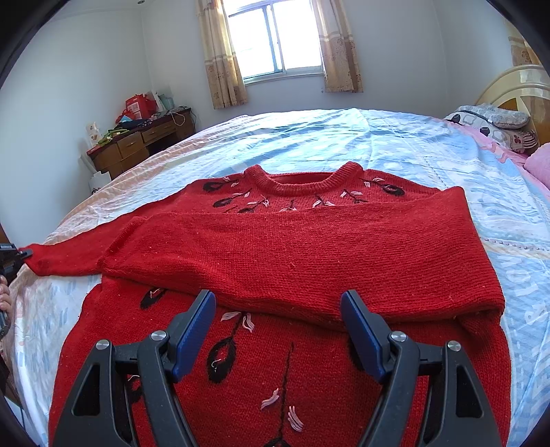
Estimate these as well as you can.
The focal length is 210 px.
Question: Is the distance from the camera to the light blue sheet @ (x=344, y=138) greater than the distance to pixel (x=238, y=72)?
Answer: nope

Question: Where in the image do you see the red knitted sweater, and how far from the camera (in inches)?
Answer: (x=292, y=361), 4 inches

